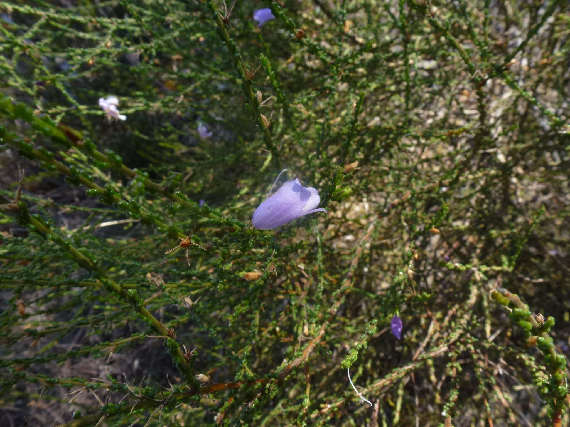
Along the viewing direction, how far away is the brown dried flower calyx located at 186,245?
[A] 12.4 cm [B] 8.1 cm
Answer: A
